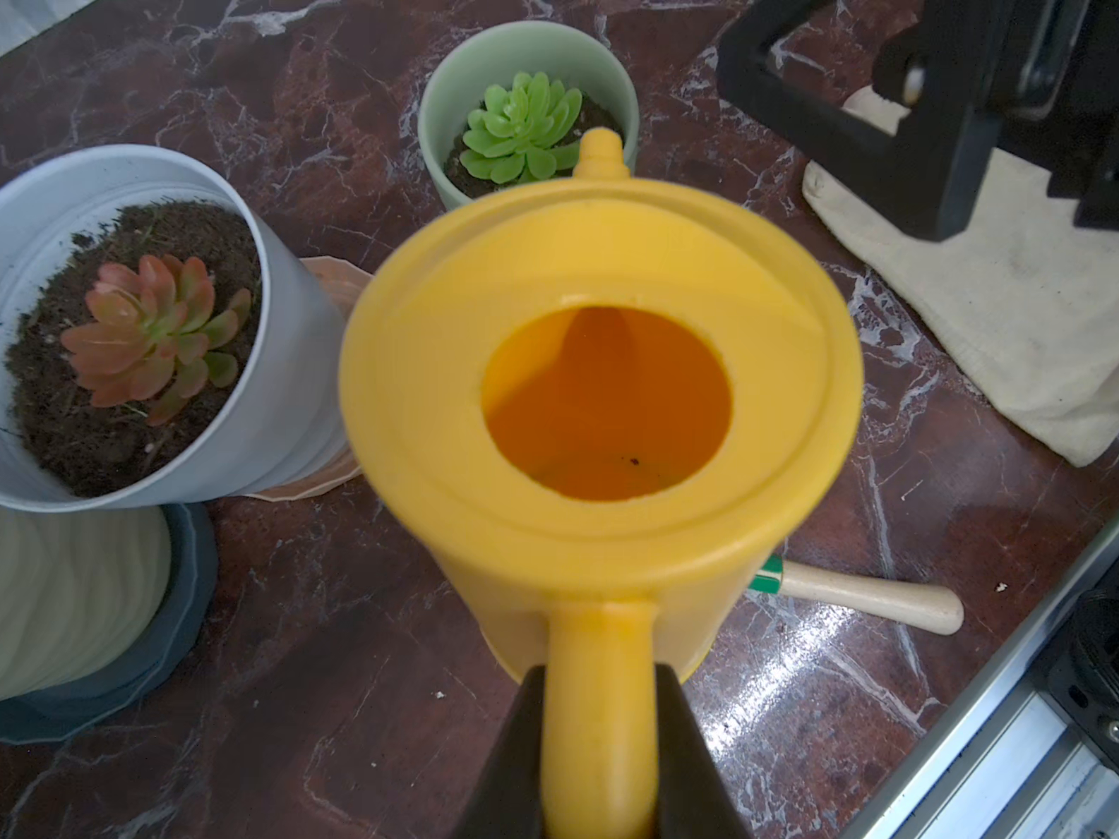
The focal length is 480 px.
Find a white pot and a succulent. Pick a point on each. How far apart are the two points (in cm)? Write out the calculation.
White pot: at (274, 436), depth ≈ 19.1 cm
Succulent: at (152, 336), depth ≈ 18.1 cm
Gap across the image ≈ 5.3 cm
Depth gap = 19.1 - 18.1 = 1.0 cm
Total distance = sqrt(gap across the image^2 + depth gap^2) = sqrt(5.3^2 + 1.0^2) = 5.4 cm
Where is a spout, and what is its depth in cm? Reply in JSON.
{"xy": [599, 148], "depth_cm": 10.7}
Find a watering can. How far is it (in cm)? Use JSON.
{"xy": [632, 295], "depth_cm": 8.9}
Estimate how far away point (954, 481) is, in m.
0.278
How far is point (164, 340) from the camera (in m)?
0.182
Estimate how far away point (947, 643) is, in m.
0.259
